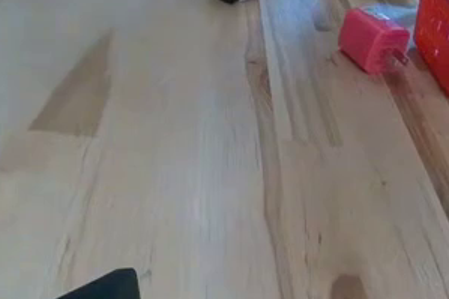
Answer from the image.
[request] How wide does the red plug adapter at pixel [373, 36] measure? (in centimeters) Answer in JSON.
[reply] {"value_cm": 5.2}
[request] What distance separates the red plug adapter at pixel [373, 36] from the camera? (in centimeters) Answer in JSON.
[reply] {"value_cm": 34.1}
